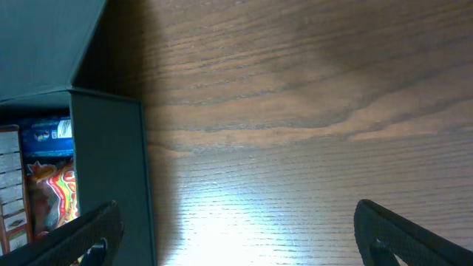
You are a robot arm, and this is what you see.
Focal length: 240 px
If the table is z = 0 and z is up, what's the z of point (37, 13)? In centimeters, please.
4.3
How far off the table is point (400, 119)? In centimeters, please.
0.0
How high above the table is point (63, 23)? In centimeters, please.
5.4
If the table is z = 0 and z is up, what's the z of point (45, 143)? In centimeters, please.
4.7
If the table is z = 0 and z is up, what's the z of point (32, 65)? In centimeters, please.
7.2
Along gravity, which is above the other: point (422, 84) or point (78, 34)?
point (78, 34)
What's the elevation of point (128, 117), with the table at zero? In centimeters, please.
2.6
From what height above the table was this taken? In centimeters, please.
21.4
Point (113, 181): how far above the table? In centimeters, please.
5.2
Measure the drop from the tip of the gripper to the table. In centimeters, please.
12.3
